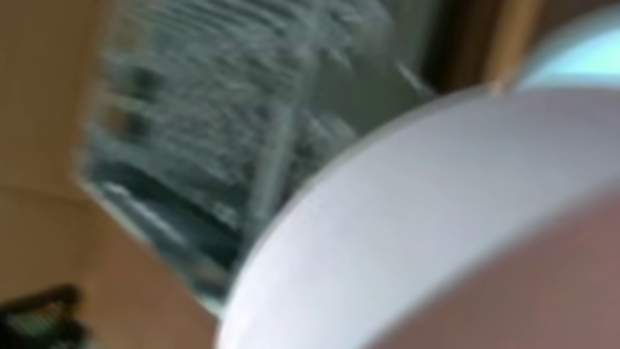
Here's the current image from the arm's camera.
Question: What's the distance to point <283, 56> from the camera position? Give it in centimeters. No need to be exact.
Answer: Approximately 51 cm.

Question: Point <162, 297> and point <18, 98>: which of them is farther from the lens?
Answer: Point <18, 98>.

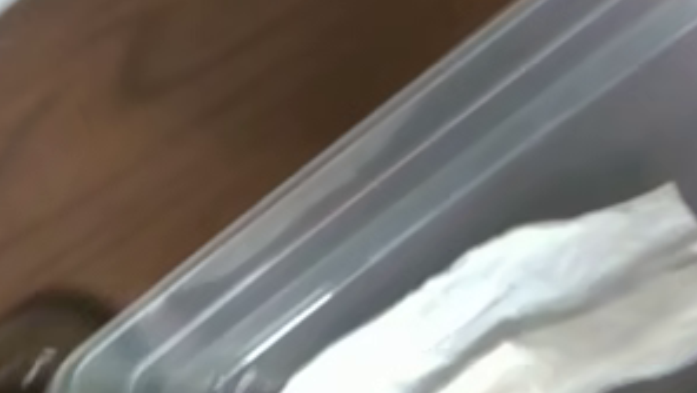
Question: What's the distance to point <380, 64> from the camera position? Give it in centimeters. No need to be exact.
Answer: Approximately 35 cm.

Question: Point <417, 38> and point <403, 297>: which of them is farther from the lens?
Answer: Point <417, 38>.

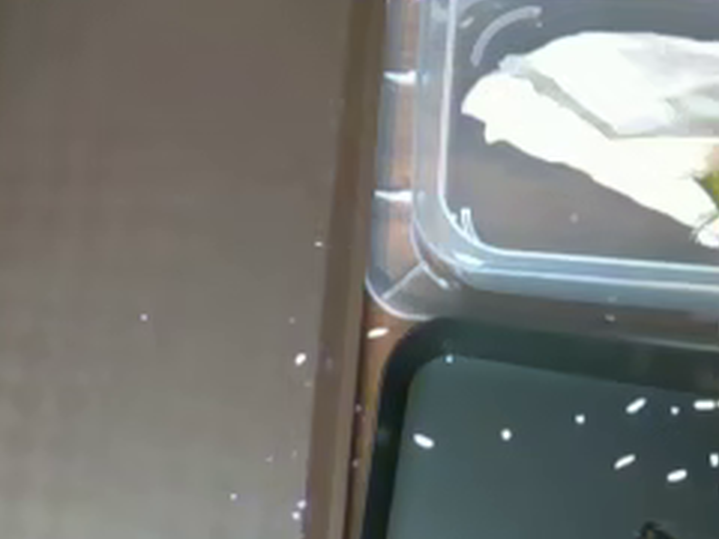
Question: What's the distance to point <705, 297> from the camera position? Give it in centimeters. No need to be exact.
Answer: Approximately 31 cm.

